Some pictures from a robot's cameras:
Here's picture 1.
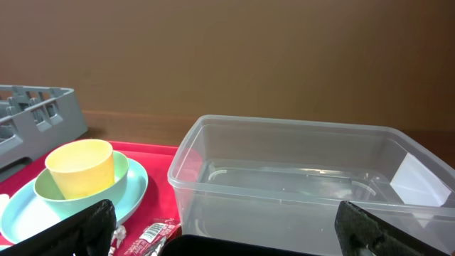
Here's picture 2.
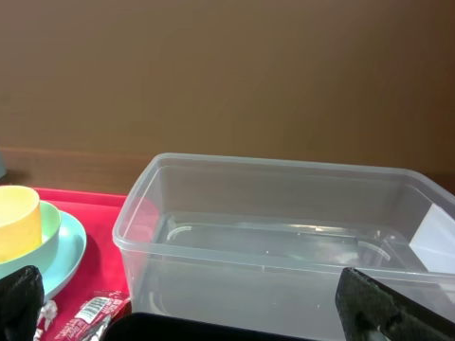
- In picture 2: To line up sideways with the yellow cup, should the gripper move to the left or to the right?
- Left.
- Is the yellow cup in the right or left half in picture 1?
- Left.
